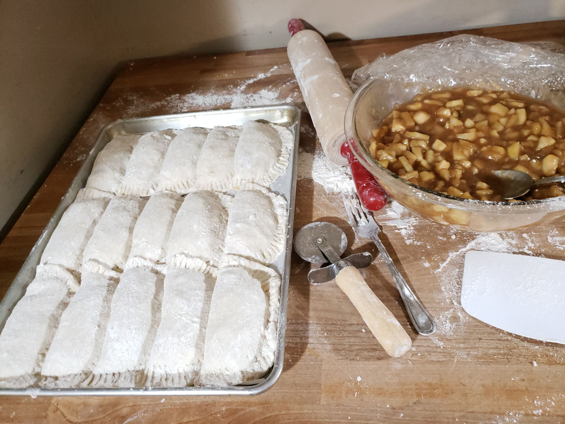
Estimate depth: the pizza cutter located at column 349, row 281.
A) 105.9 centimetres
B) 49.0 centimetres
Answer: B)
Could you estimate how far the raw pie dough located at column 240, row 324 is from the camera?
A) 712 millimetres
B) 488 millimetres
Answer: B)
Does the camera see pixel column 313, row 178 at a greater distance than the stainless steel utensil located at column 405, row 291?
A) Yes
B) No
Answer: A)
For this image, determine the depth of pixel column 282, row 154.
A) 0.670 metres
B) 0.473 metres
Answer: A)
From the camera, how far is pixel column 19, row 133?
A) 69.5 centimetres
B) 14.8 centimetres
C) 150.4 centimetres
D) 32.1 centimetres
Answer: A)
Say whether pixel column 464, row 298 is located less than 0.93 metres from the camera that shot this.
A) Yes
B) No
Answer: A)
